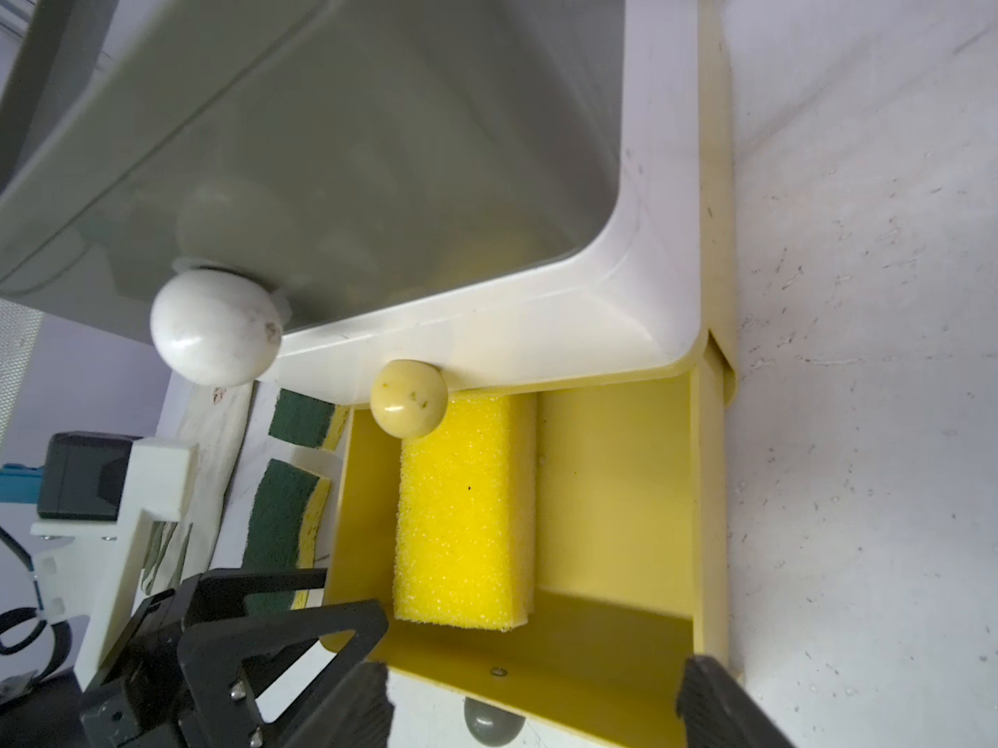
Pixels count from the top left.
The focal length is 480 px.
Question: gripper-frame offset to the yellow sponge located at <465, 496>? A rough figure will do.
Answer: You'd move 3 cm left, 5 cm down and 13 cm forward.

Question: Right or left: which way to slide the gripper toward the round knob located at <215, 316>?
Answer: Left, judging by the image.

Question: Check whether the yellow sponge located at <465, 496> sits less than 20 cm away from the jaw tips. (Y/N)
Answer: Y

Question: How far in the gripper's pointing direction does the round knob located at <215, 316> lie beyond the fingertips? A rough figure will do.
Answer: 5 cm from the fingertips.

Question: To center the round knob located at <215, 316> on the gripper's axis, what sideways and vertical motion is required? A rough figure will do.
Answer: Aligning the claw with the round knob located at <215, 316> in the gripper frame takes 8 cm left and 6 cm up.

